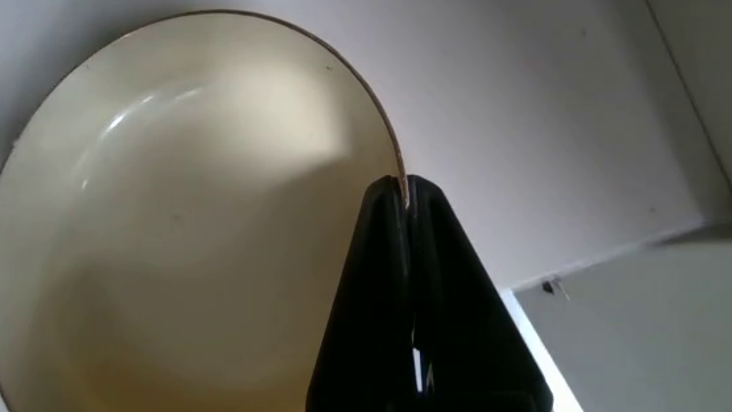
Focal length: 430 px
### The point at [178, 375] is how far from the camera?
14.6 cm from the camera.

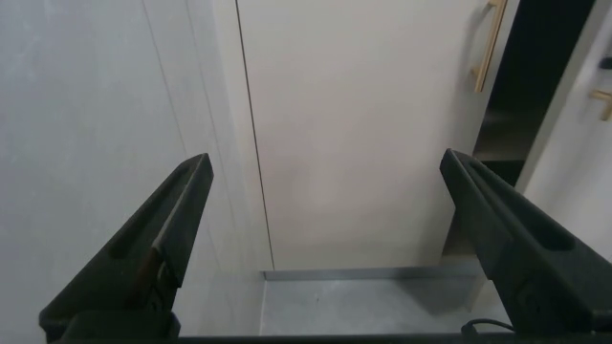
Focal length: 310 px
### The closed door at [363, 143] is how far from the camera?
55.1 cm from the camera.

